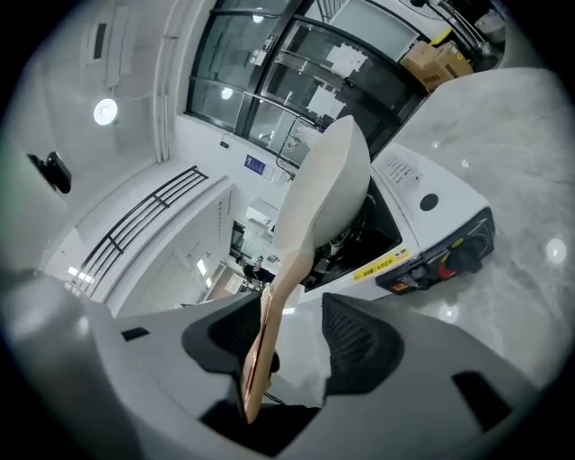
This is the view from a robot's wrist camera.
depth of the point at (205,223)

approximately 340 centimeters

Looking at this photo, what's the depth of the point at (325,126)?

approximately 204 centimeters

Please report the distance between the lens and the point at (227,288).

approximately 580 centimeters

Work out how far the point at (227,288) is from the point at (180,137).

approximately 612 centimeters

